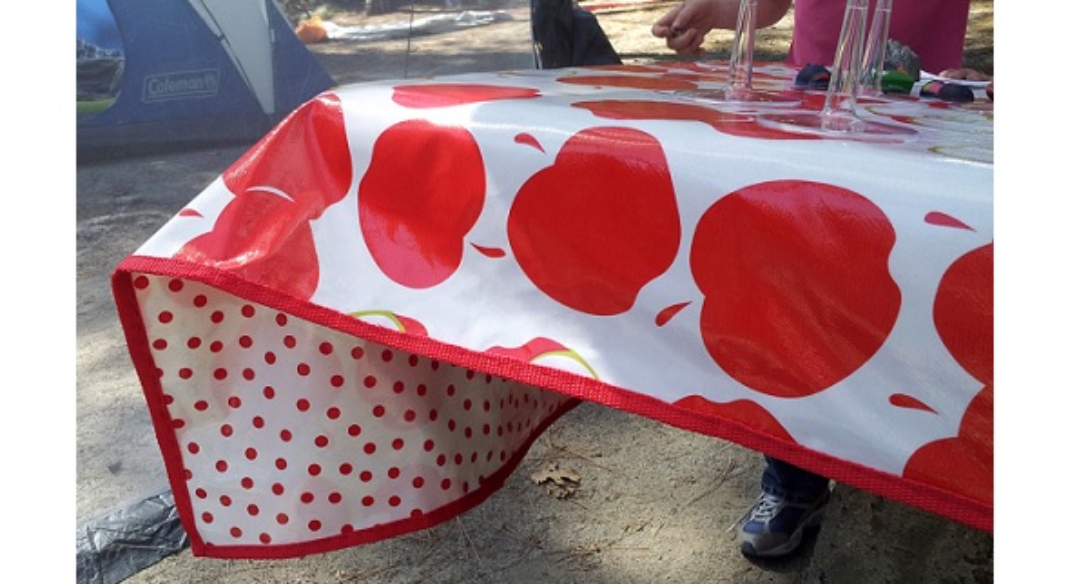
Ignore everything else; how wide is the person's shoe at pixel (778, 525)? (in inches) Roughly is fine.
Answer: Around 4 in across.
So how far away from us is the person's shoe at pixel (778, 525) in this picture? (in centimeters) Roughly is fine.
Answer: It's about 276 cm away.
